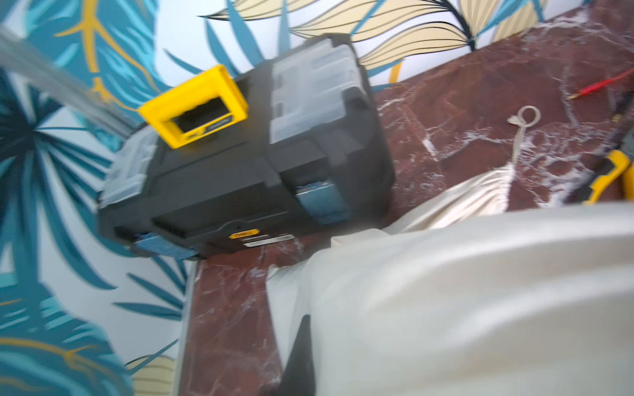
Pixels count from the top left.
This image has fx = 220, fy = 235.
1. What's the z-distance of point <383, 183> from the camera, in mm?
about 244 millimetres
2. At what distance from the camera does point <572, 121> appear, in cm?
about 30.1 centimetres
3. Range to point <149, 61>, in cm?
about 36.5 centimetres
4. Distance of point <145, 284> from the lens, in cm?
about 41.1 centimetres
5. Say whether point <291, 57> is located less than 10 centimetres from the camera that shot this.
no
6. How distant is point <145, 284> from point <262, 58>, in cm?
about 43.9 centimetres
